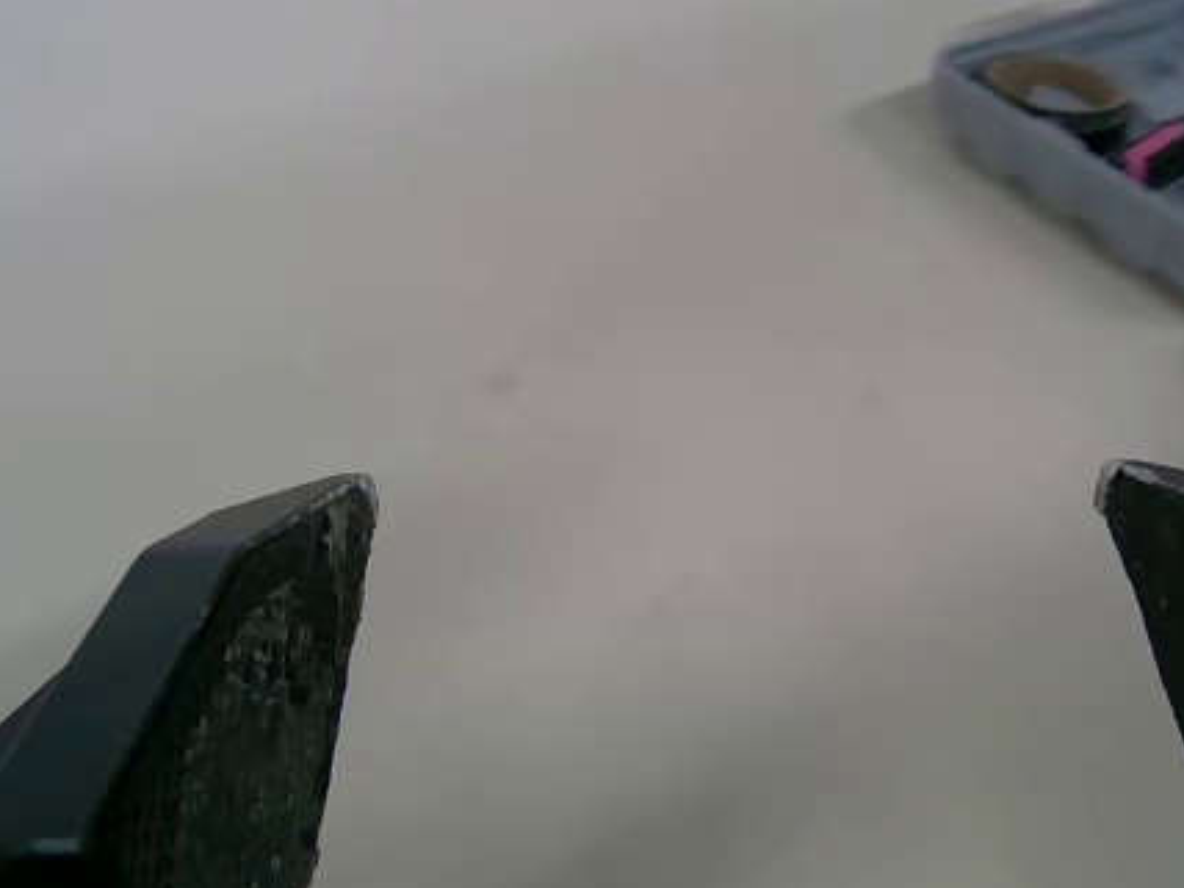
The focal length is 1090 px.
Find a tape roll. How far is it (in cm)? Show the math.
Position in the image: (1055, 89)
Edge pixels: (1003, 57), (1128, 127)
Size in the image = √((1128 − 1003)² + (127 − 57)²) = 143 px
True size ≈ 4.2 cm
Depth = focal length × true size ÷ size in the image = 1090 × 4.2 ÷ 143 = 32.0 cm
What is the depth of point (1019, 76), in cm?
30.7
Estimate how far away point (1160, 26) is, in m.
0.353
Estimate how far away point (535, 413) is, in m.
0.229
